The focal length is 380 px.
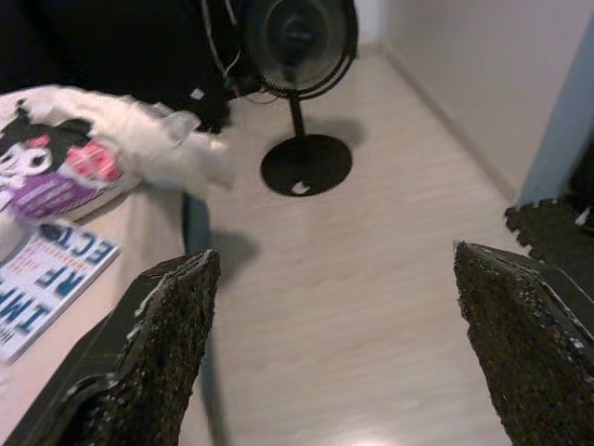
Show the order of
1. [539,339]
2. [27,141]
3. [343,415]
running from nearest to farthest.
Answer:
[539,339], [27,141], [343,415]

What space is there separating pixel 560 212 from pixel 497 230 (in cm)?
17.3

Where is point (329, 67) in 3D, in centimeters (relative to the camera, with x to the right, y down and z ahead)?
(9.7, -45.8, 108.0)

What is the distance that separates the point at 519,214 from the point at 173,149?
928 mm

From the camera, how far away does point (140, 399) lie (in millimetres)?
63

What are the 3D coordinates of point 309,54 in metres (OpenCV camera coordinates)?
(0.040, -0.482, 1.049)

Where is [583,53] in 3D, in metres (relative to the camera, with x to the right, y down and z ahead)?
(0.580, -0.350, 0.747)

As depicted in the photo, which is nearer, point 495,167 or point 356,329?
point 356,329

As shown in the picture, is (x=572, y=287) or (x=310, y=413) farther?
(x=310, y=413)

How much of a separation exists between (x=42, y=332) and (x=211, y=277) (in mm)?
578

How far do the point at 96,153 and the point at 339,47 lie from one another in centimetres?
72.1

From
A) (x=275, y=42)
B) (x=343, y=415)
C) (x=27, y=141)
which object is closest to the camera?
(x=27, y=141)

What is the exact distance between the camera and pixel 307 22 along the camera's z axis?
3.265 ft

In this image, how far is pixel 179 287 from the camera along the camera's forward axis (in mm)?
80

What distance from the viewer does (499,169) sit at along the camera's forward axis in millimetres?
1101

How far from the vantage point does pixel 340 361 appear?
0.883m

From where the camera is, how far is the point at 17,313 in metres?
0.559

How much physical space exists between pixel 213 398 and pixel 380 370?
38.9 cm

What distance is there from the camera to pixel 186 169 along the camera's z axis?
2.423 feet

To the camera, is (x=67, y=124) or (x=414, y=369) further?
(x=414, y=369)

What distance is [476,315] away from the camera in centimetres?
9.3

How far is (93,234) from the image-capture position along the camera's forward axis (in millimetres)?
642

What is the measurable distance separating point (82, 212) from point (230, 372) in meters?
0.498
